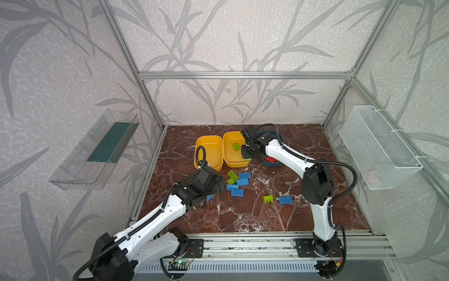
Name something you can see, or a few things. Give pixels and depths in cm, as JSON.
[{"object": "right wiring bundle", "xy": [326, 268], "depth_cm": 73.5}, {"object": "green lego", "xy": [233, 177], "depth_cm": 95.3}, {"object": "white wire mesh basket", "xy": [382, 165], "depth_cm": 76.7}, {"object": "blue lego", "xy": [245, 175], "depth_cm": 95.9}, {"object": "blue lego", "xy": [241, 182], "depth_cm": 93.8}, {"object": "blue lego", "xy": [234, 193], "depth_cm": 90.2}]
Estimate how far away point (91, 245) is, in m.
0.68
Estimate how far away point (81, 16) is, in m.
0.64
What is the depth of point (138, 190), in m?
0.98
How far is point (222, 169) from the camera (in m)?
1.01
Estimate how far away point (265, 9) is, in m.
0.75
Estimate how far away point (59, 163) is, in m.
0.56
